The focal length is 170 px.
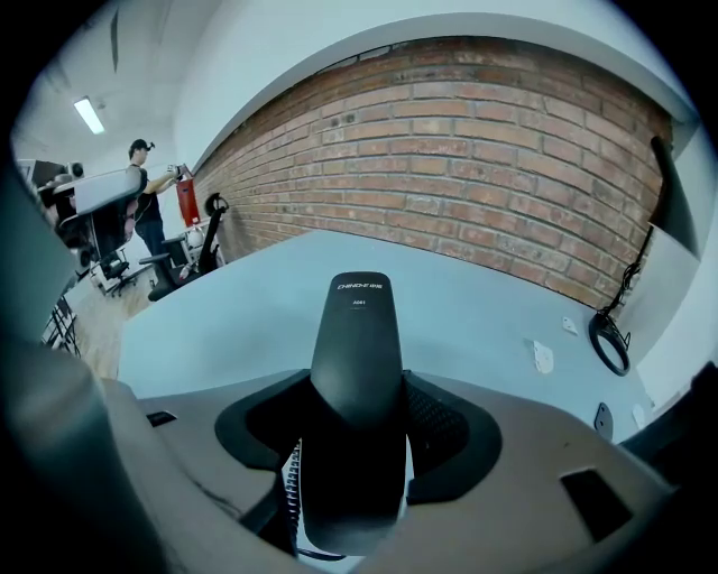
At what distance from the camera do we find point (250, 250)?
4.504 ft

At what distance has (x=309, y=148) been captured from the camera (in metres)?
0.593

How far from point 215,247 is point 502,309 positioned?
1.810 metres

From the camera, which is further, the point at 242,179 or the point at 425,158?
the point at 242,179

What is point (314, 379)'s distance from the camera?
9.3cm

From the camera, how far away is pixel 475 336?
250mm

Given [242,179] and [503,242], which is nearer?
[503,242]

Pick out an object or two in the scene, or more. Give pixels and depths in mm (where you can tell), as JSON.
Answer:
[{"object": "coiled cord", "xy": [294, 484]}, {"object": "black telephone handset", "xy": [359, 336], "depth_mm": 105}]

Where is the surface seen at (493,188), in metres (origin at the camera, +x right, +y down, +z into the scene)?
(0.360, -0.263, 0.348)

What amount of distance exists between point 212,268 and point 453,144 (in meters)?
1.698

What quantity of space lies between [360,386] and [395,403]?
0.94 inches

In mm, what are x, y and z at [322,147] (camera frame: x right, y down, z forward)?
(-147, -559, 560)

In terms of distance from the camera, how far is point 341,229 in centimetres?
70.5

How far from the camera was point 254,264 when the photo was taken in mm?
472

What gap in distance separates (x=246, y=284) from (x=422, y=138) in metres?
0.631

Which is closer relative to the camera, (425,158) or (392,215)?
(425,158)

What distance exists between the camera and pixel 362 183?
1.819ft

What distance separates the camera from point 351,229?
0.675 metres
